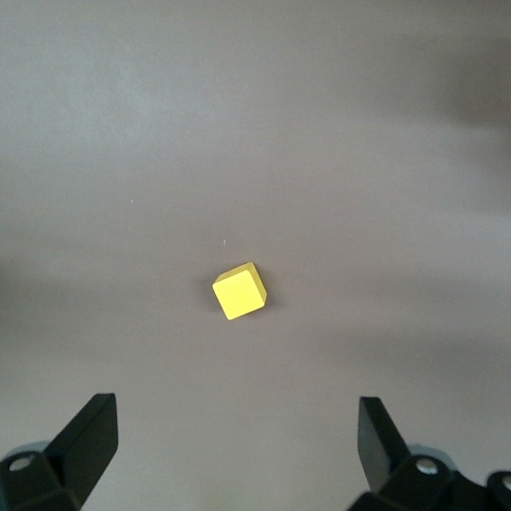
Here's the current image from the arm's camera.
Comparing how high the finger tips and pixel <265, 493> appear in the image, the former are higher.
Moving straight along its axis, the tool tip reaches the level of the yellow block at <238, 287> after 13.1 inches.
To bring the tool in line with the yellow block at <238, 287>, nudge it left.
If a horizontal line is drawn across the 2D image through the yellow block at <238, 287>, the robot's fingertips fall below it.
